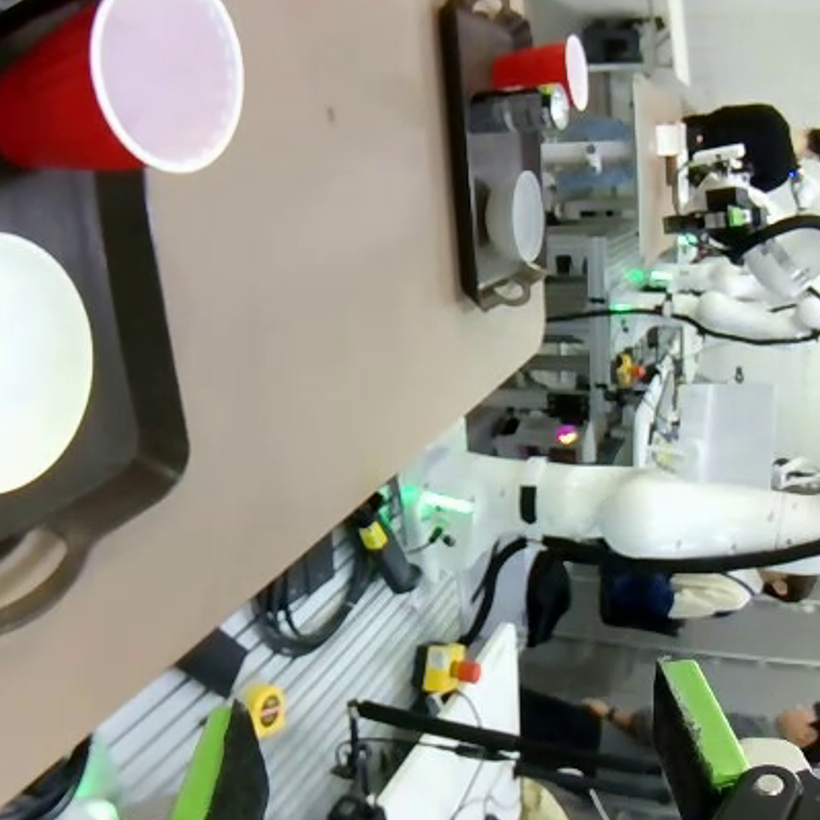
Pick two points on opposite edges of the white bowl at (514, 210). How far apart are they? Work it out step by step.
True span ≈ 11.8 cm
Edge pixels: (514, 179), (514, 259)
Span in pixels = 259 − 179 = 80 px
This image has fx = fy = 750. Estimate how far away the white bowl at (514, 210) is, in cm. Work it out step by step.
Distance from the camera = focal length × true span / span in pixels = 750 × 11.8 / 80 = 110.6 cm
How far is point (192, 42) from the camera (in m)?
0.342
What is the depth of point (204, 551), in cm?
57.9
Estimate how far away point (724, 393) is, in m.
3.133
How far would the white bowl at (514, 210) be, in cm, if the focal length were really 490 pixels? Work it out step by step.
Distance from the camera = focal length × true span / span in pixels = 490 × 11.8 / 80 = 72.3 cm
